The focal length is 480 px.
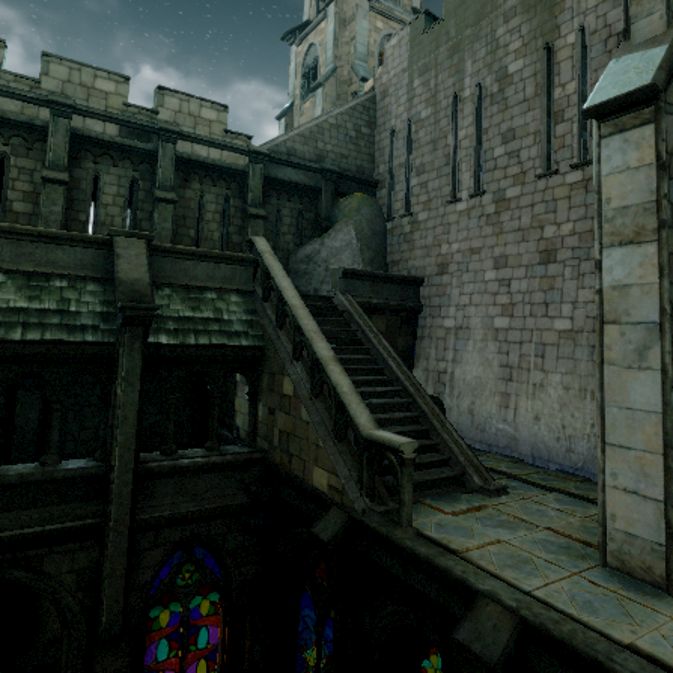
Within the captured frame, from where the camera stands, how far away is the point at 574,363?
1100 cm

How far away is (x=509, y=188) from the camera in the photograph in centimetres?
1307

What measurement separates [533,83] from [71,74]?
12655mm

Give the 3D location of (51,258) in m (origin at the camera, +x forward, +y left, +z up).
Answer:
(10.04, 6.05, 1.70)

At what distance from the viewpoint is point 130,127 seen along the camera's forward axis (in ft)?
43.8

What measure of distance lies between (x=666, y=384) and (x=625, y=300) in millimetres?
1127

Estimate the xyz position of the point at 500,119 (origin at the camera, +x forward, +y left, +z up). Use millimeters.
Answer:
(13347, -4719, 6270)

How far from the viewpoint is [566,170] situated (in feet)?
38.3

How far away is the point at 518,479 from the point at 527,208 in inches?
267

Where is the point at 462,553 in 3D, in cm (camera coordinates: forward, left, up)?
(678, -168, -285)

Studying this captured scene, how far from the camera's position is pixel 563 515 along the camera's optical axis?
27.6ft

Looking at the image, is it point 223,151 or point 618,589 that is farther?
point 223,151

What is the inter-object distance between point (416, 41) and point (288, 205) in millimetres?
7587

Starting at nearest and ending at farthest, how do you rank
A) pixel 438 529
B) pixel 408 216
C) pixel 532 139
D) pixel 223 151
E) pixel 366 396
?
1. pixel 438 529
2. pixel 366 396
3. pixel 532 139
4. pixel 223 151
5. pixel 408 216

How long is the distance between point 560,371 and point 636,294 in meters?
5.40

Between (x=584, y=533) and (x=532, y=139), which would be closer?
(x=584, y=533)

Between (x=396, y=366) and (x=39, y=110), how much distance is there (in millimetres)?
11540

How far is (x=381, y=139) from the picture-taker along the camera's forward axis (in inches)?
711

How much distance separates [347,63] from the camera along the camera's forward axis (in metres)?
22.6

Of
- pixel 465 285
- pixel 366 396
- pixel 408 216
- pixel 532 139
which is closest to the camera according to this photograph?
pixel 366 396

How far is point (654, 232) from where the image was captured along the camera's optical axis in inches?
235

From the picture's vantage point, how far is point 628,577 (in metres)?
6.32

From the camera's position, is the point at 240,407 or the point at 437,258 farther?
the point at 437,258
